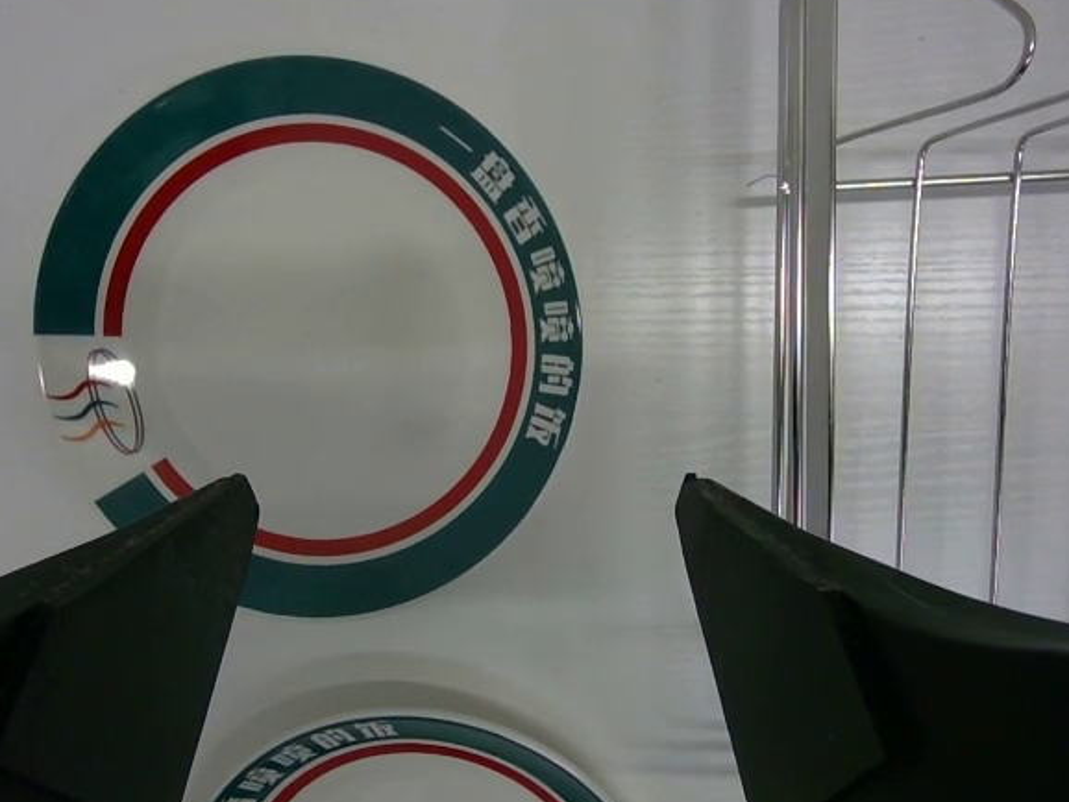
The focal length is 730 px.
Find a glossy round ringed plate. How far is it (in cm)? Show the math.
Location: (306, 285)
Opposite edges: (74, 183), (546, 477)
Apparent span = sqrt((546 - 74)^2 + (477 - 183)^2) = 556 px
Physical span: about 19.7 cm
Depth = focal length * physical span / apparent span = 730 * 19.7 / 556 = 25.9 cm
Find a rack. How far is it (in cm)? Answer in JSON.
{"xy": [810, 189], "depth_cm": 25.1}
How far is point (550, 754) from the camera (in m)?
0.268
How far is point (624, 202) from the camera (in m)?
0.257
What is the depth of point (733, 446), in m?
0.264
